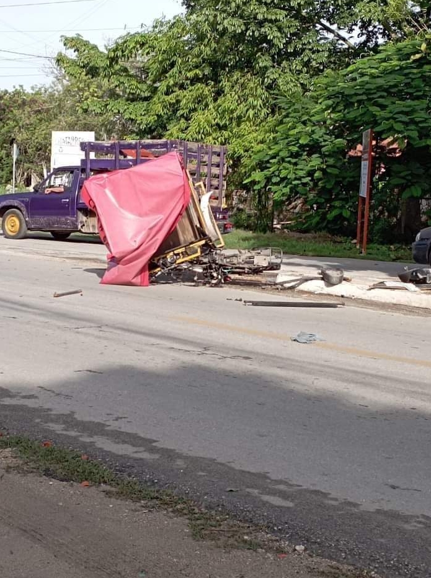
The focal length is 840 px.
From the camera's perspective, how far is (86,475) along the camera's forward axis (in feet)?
16.5

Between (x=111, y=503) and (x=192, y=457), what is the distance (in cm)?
97

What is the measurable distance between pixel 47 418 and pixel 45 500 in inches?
67.0

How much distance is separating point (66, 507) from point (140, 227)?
9.35m

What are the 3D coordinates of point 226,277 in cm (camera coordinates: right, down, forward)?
(19, -20, 1487)

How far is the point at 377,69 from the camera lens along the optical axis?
77.8 feet

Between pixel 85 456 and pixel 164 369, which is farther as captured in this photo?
pixel 164 369

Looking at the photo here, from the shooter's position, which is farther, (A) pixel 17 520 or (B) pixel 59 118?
(B) pixel 59 118

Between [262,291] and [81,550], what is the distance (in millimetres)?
10410

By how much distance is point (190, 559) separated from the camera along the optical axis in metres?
3.89

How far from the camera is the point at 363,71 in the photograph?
78.0ft

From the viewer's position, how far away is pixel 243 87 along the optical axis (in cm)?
2908

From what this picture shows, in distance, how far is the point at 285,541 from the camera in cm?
416

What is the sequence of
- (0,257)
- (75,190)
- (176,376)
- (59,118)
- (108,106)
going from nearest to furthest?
1. (176,376)
2. (0,257)
3. (75,190)
4. (108,106)
5. (59,118)

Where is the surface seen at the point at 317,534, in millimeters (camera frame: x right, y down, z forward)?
(515, 1245, 4258)

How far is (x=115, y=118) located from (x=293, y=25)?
61.1ft

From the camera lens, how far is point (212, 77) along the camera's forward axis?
99.9 feet

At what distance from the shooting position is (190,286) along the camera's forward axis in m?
14.6

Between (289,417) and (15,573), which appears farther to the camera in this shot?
(289,417)

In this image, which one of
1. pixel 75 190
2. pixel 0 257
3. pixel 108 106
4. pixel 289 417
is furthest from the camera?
pixel 108 106

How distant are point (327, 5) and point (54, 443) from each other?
26.1 metres

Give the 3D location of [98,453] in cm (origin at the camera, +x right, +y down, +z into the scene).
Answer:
(-77, 108, 555)

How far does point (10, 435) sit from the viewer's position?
582 cm
